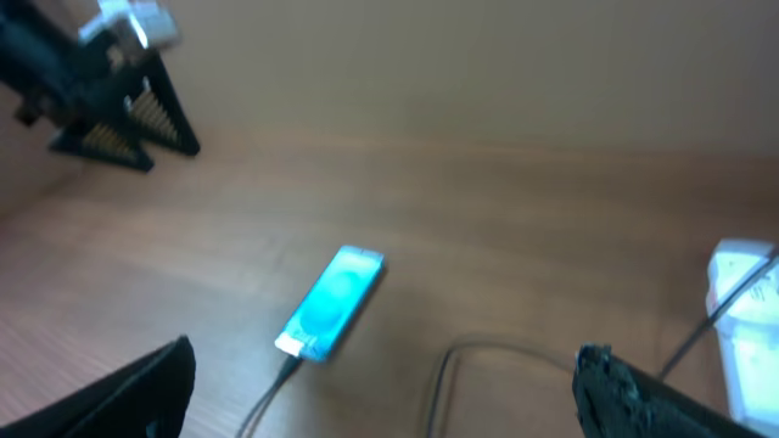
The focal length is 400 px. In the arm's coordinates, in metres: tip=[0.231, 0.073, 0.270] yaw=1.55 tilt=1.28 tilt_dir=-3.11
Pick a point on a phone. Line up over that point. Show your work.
Phone: at (320, 320)
Where the gripper would land: below the image
Gap right in the image ~ -0.119 m
Gap up in the image ~ 0.209 m
Image right, in the arm's axes = (cos(yaw), sin(yaw)) = (cos(1.55), sin(1.55)) = (0.021, 1.000)
Image up, in the arm's axes = (-sin(yaw), cos(yaw)) = (-1.000, 0.021)
Move = gap right * image right + gap up * image up = -0.119 * (0.021, 1.000) + 0.209 * (-1.000, 0.021) = (-0.211, -0.115) m
New position = tip + move = (0.231, 0.073) + (-0.211, -0.115) = (0.020, -0.042) m
Distance to move = sqrt((-0.211)**2 + (-0.115)**2) = 0.240 m
Lined up to begin with (within 0.02 m)? 0.240 >= 0.02, so no
